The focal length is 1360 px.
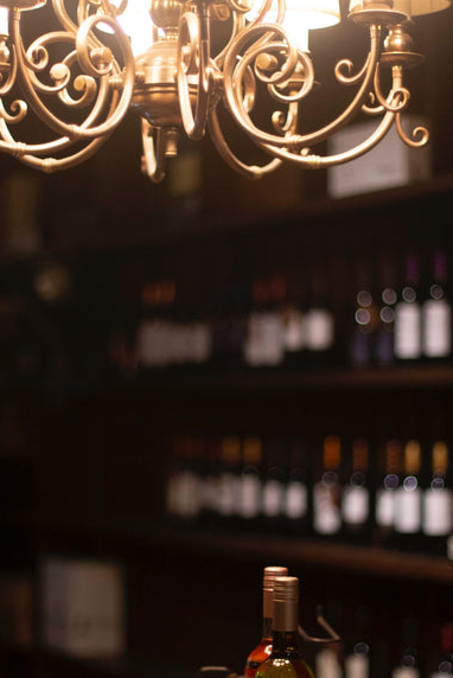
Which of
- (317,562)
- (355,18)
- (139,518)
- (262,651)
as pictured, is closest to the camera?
(262,651)

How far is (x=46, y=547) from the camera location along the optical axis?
15.4 feet

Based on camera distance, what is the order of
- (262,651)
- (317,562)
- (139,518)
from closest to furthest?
(262,651) → (317,562) → (139,518)

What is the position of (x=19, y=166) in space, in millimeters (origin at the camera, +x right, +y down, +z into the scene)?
(-759, -633, 5026)

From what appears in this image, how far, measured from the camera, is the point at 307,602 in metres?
3.61

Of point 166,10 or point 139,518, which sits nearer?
point 166,10

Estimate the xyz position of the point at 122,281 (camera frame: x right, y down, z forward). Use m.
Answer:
(-0.34, -0.19, 4.44)

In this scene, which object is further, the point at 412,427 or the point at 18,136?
the point at 18,136

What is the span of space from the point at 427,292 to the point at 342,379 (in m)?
0.30

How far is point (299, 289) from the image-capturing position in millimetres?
3673

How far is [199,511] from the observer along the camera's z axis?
390 centimetres

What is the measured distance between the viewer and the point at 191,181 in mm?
4001

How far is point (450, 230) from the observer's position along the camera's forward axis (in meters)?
3.35

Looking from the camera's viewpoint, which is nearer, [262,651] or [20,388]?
[262,651]

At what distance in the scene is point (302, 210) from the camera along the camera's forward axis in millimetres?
3457

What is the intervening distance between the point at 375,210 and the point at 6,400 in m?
1.99

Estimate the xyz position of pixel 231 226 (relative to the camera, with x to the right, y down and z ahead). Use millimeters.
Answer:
(15, -304, 3701)

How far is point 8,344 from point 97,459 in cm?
61

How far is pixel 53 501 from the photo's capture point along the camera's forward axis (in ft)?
15.1

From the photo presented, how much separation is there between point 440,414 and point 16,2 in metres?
1.90

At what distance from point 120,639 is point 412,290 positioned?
5.44 ft

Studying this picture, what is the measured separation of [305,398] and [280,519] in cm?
39

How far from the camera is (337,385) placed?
338 centimetres
